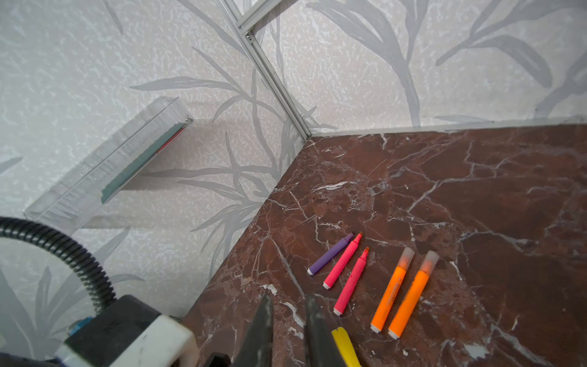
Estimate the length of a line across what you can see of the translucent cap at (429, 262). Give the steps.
Real span ≈ 3.4 cm
Edges: (424, 272), (435, 252)
Span in the image = √((435 − 424)² + (272 − 252)²) = 23 px
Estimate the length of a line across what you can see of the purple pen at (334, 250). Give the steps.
Real span ≈ 11.8 cm
Edges: (308, 273), (353, 234)
Span in the image = √((353 − 308)² + (273 − 234)²) = 60 px
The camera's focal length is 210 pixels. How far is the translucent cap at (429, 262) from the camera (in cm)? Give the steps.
Depth = focal length × real span / span in the image = 210 × 3.4 / 23 = 31.0 cm
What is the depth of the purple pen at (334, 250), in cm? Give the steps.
Depth = focal length × real span / span in the image = 210 × 11.8 / 60 = 41.3 cm
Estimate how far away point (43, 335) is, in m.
0.453
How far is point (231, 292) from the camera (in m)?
0.527
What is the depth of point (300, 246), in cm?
49.0
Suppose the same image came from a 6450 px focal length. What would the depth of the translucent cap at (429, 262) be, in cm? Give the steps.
Depth = focal length × real span / span in the image = 6450 × 3.4 / 23 = 953.5 cm
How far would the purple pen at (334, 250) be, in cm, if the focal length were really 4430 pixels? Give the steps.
Depth = focal length × real span / span in the image = 4430 × 11.8 / 60 = 871.2 cm
